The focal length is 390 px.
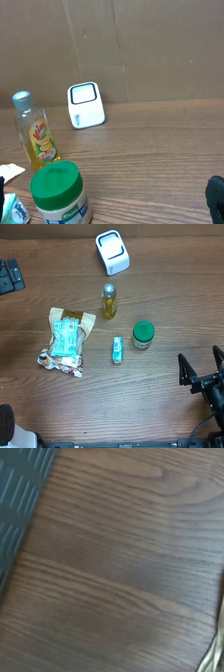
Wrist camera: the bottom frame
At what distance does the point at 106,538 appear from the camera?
39.9 centimetres

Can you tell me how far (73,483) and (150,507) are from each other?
8.2cm

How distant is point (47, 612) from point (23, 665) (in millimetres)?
57

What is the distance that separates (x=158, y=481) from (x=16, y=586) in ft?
0.580

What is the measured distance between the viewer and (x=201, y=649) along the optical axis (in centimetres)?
38.6

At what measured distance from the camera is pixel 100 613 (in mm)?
398

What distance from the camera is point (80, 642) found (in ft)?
1.310

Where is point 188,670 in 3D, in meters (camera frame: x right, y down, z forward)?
(0.076, 0.109, 0.387)

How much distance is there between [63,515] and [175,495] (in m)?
0.114

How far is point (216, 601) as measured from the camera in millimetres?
385

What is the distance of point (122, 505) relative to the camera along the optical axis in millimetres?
398

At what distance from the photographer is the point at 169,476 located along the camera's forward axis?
394mm

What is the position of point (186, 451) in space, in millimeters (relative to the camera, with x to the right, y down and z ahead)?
(77, -111, 393)

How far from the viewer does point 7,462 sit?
274mm

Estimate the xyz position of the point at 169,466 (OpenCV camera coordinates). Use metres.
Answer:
(0.058, -0.095, 0.394)

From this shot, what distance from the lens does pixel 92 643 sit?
0.398 meters

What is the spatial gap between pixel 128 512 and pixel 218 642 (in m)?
0.156

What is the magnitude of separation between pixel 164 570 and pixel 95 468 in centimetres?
12.6
